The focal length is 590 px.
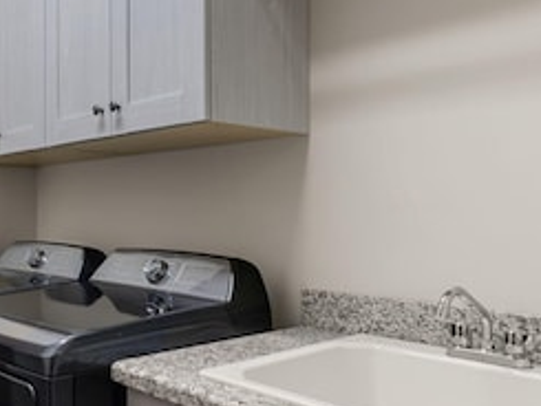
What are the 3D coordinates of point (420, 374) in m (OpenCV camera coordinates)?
(0.30, 0.37, 1.38)

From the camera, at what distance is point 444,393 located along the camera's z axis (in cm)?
134

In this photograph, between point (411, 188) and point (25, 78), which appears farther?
point (25, 78)

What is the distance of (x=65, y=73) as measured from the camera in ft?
5.71

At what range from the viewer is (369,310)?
5.13ft

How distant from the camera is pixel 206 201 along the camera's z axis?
1.92 m

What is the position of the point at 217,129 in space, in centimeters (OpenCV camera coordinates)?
(-15, -19, 152)

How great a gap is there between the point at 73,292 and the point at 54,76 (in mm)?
689

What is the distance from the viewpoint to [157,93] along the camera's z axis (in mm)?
1464

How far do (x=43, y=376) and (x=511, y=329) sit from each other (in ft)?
3.15

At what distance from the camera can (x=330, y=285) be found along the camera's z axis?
5.41 feet

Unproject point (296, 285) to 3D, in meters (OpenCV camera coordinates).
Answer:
(0.05, 0.23, 1.71)

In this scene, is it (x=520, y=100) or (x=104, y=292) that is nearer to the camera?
(x=520, y=100)

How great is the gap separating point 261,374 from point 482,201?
616mm

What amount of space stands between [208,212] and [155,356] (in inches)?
28.3

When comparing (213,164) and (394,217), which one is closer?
(394,217)

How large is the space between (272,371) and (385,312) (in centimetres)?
39

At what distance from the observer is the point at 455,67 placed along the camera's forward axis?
1.47m

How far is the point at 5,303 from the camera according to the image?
4.90ft

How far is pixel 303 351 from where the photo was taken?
135cm

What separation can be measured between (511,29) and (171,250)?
1.08 m
